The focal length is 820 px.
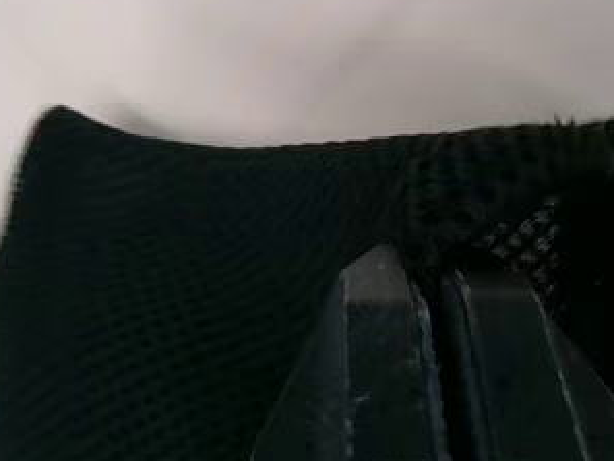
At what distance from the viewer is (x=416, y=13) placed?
0.610ft

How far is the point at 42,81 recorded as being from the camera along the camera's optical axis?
25.3 centimetres

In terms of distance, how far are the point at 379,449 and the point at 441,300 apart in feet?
0.07

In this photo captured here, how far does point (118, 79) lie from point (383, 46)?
0.274 feet

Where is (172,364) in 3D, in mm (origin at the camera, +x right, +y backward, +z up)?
(-22, -135, -22)

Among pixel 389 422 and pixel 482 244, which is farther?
pixel 482 244

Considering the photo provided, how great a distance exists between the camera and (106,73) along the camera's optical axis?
23.6 centimetres

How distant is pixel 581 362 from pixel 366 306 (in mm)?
19

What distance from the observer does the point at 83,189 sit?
0.591 ft

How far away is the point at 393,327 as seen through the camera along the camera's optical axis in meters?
0.07

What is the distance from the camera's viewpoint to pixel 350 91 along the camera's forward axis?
18.7 centimetres

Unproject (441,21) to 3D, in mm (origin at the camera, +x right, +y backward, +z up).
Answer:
(30, -181, 47)

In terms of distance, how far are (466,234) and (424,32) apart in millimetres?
104

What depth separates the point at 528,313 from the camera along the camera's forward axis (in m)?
0.07

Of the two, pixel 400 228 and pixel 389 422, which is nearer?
pixel 389 422

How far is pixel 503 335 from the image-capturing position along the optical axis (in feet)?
0.23

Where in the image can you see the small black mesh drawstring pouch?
[195,325]
